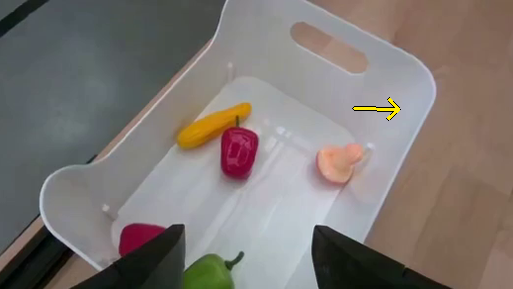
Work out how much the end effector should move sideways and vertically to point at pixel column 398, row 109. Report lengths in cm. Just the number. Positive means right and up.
[10.1, 3.0]
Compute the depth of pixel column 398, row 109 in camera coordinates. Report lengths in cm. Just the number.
20.1
